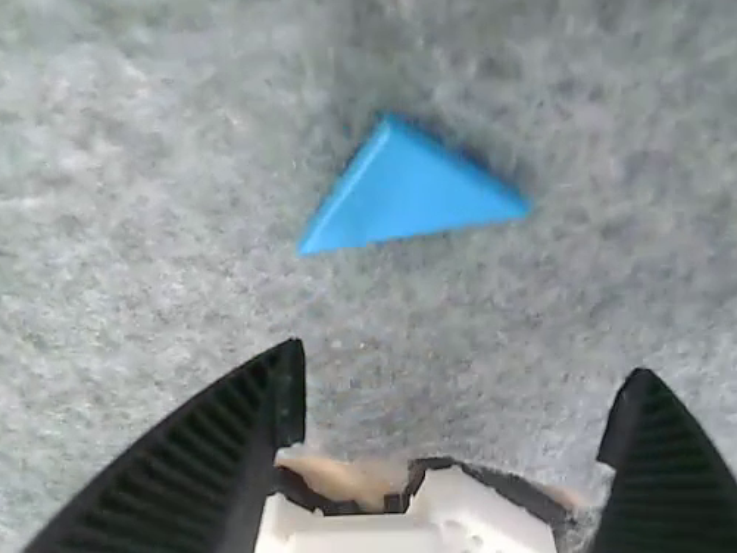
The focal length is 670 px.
Compute the depth of the surface at (339,33) in camera coordinates. ~4.6 in
The surface at (705,87) and the surface at (86,389): distance? ~6.4 in
If I'm looking through this camera, how far away is the surface at (409,289)? ~6.1 in
